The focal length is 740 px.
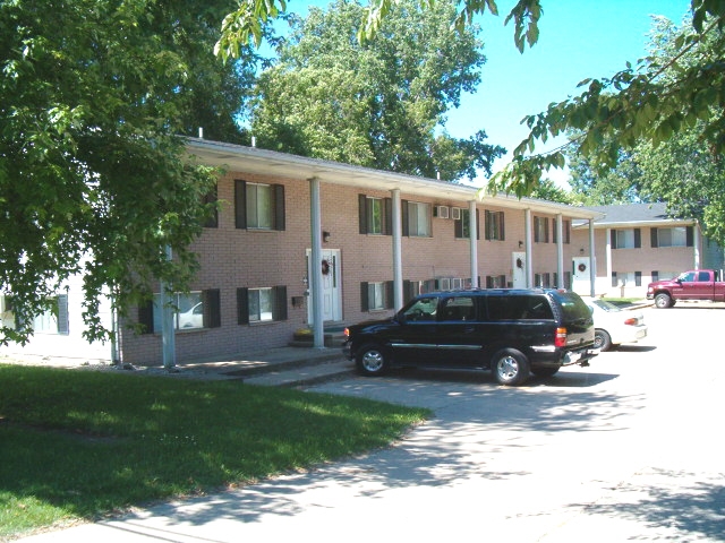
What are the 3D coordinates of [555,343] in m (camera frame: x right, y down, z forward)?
(3.52, 1.31, 13.45)

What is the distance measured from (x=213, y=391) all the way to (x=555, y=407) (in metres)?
5.57

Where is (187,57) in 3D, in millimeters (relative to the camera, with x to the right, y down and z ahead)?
(-3679, -4513, 15492)

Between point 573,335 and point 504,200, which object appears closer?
point 573,335

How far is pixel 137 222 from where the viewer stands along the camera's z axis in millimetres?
8266

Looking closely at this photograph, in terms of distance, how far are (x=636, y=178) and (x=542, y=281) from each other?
46.4 meters

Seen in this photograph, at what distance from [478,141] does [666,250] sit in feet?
47.3

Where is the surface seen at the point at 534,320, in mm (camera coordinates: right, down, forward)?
(3213, 923, 13797)

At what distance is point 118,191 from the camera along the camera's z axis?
28.6ft

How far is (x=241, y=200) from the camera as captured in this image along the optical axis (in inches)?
725

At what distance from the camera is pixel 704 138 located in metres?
6.14

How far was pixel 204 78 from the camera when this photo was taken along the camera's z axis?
18812mm

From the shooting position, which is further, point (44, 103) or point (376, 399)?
point (376, 399)

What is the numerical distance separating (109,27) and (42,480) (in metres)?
5.45

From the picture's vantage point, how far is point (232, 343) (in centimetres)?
1808

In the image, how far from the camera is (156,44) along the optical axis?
1046 centimetres

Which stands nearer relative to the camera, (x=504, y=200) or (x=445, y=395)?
(x=445, y=395)

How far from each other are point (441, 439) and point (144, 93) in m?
6.13

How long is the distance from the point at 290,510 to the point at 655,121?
15.4ft

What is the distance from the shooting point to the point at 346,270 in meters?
22.0

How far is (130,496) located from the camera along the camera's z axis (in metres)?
6.78

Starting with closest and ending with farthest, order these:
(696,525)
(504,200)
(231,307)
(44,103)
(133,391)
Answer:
(696,525) < (44,103) < (133,391) < (231,307) < (504,200)

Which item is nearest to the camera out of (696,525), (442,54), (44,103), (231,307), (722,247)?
(696,525)
